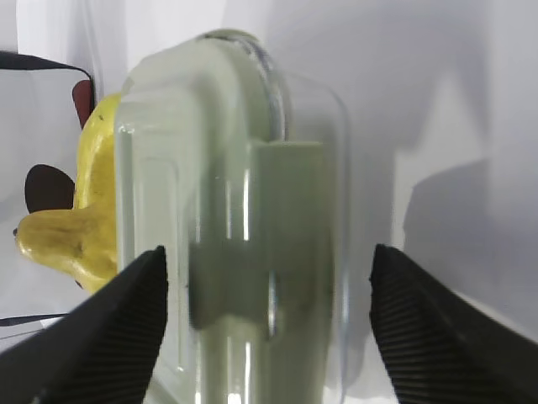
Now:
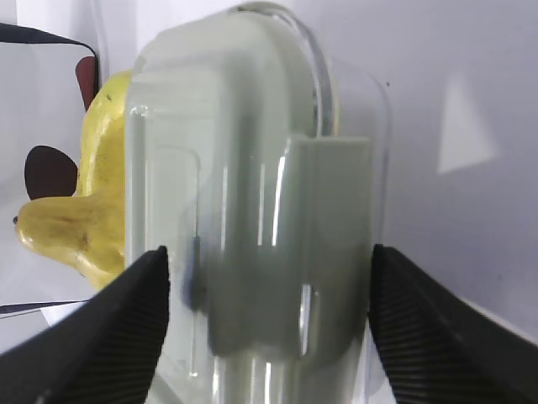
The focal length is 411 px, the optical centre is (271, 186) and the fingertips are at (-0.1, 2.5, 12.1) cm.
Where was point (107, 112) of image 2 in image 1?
[99, 131]
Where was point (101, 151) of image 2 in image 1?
[95, 167]
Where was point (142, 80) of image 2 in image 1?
[128, 101]
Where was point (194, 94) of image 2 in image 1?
[170, 112]
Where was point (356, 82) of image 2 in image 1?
[314, 93]
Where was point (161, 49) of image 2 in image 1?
[143, 73]
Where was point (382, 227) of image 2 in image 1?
[348, 225]
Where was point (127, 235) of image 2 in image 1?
[118, 242]
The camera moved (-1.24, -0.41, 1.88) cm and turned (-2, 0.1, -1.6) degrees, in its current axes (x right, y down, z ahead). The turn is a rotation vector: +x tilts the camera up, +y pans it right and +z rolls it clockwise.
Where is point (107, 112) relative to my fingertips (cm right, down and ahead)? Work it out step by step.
In image 1: (99, 131)
Lens distortion: small
With the camera's turn undone = (99, 131) rotated by (2, -0.1, 1.6) degrees = (99, 111)
Shift in x = 99 - 107 = -8 px, too small to triangulate
Estimated depth ~ 25.6 cm
Right of the camera = (x - centre x) * depth / focal length = (107 - 271) * 25.6 / 411 = -10.2 cm
Down from the camera = (y - centre y) * depth / focal length = (112 - 186) * 25.6 / 411 = -4.6 cm
From the fingertips = (right, down, depth) - fingertips = (-10.2, -4.6, 25.6) - (-0.1, 2.5, 12.1) = (-10.1, -7.1, 13.5) cm
Between the fingers? no
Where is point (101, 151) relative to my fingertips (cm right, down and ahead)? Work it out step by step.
In image 1: (95, 167)
Lens distortion: small
With the camera's turn undone = (95, 167) rotated by (2, -0.1, 1.6) degrees = (95, 148)
Shift in x = 95 - 101 = -6 px, too small to triangulate
Estimated depth ~ 27.4 cm
Right of the camera = (x - centre x) * depth / focal length = (101 - 271) * 27.4 / 411 = -11.3 cm
Down from the camera = (y - centre y) * depth / focal length = (151 - 186) * 27.4 / 411 = -2.3 cm
From the fingertips = (right, down, depth) - fingertips = (-11.3, -2.3, 27.4) - (-0.1, 2.5, 12.1) = (-11.2, -4.8, 15.3) cm
Between the fingers? no
